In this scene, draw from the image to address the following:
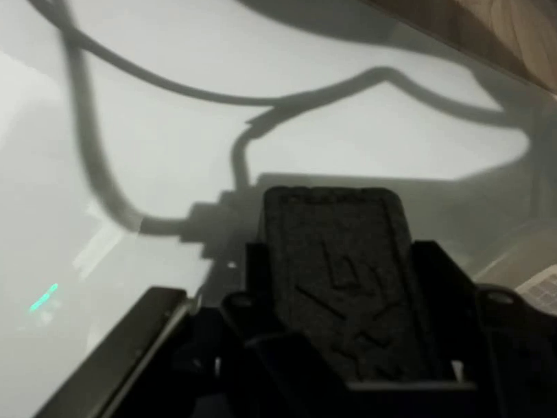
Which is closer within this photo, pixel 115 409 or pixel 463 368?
pixel 115 409

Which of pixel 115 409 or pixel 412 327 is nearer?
pixel 115 409

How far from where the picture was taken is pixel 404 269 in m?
0.164

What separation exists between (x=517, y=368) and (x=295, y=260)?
8.1 cm

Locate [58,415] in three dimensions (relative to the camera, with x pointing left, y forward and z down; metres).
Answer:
(0.038, 0.083, 0.035)

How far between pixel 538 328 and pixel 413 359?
0.119 ft

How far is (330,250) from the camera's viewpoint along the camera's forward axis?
0.169m

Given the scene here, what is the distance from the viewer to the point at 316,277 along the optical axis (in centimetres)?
16.1

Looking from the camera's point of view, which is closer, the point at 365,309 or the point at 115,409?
the point at 115,409

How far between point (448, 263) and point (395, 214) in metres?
0.034

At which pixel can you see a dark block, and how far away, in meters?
[341,311], 0.155 meters

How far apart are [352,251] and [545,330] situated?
6.2cm

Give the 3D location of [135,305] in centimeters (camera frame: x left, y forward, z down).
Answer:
(3.4, 11.8, 2.3)

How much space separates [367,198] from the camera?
0.185m

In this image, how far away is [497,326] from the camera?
0.367 ft

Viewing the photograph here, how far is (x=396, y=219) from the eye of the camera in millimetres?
177

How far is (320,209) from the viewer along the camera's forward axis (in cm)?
18.0

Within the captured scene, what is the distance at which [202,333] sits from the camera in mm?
117
